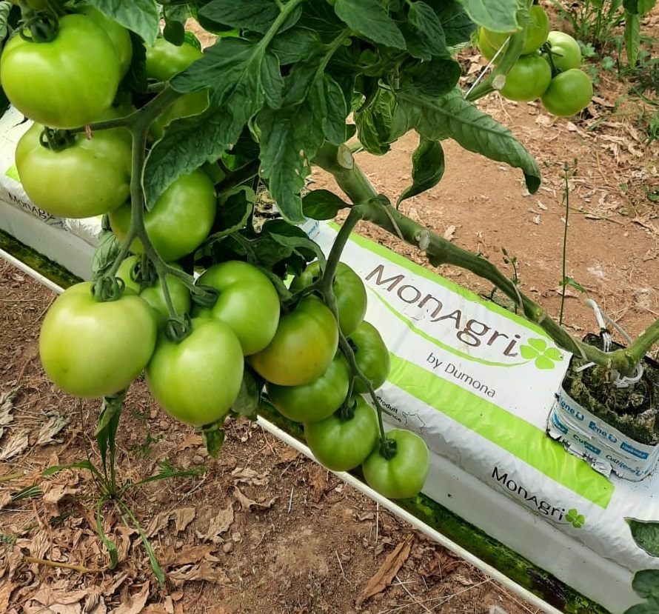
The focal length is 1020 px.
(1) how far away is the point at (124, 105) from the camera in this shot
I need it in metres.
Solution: Depth: 0.737 metres.
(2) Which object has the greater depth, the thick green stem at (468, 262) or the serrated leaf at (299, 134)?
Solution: The thick green stem is the more distant one.
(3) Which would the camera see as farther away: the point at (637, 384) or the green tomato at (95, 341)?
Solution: The point at (637, 384) is the more distant one.
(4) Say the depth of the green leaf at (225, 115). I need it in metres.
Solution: 0.708 metres.
